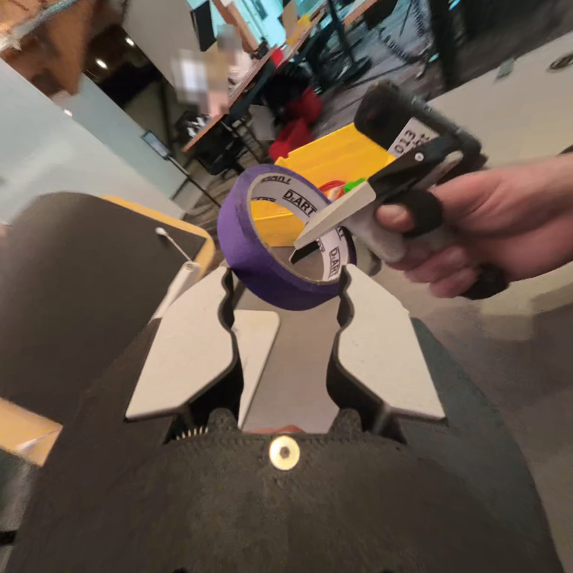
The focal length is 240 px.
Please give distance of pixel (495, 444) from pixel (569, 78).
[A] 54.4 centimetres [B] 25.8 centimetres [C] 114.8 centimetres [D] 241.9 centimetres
A

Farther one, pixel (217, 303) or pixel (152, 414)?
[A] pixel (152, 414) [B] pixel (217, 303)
B

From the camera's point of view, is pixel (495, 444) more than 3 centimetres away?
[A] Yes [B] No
A

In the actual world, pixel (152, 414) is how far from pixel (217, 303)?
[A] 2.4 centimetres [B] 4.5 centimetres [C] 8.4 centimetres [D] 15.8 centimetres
B

